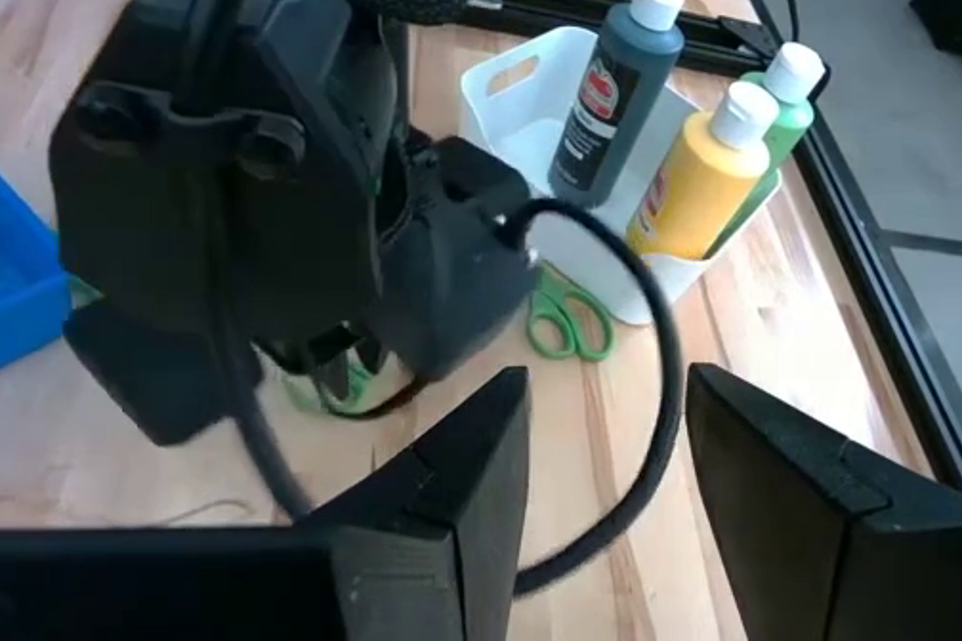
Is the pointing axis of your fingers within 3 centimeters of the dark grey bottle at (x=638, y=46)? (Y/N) N
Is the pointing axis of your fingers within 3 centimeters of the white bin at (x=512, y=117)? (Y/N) N
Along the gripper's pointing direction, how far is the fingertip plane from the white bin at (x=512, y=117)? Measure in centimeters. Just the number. 38.8
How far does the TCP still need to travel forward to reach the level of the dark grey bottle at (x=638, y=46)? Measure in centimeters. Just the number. 28.9
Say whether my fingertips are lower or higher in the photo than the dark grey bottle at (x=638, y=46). lower
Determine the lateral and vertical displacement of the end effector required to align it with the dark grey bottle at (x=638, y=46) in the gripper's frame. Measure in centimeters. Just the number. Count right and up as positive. [3.3, 6.5]
